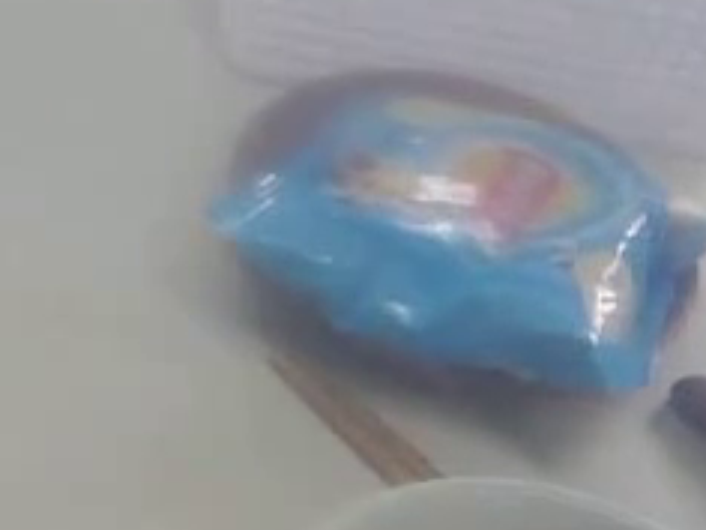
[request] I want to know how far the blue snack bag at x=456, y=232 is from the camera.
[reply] The camera is 42.8 cm from the blue snack bag at x=456, y=232.
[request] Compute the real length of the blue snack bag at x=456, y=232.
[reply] Somewhere around 13.2 cm.
